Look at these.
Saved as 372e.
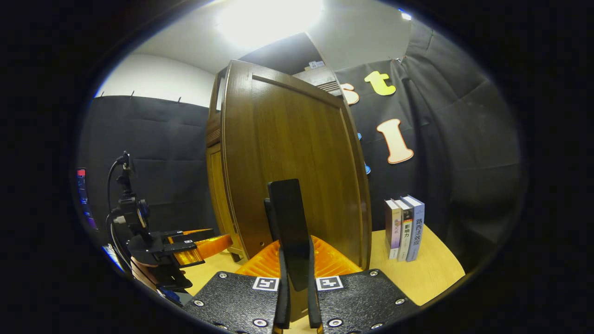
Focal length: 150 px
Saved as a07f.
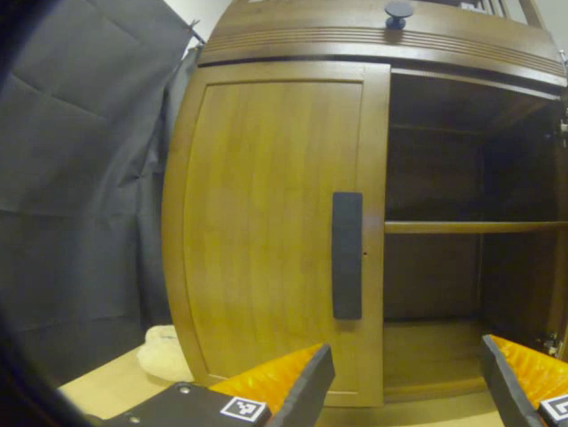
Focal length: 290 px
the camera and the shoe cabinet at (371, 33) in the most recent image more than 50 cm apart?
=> no
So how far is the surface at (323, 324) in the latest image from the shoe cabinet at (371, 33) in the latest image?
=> roughly 38.5 cm
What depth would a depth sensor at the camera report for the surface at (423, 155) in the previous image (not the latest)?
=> roughly 56.6 cm
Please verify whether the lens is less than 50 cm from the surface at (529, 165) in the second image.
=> yes
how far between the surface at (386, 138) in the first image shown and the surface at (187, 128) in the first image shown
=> roughly 171.0 cm
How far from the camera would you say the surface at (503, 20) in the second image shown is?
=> roughly 23.4 cm
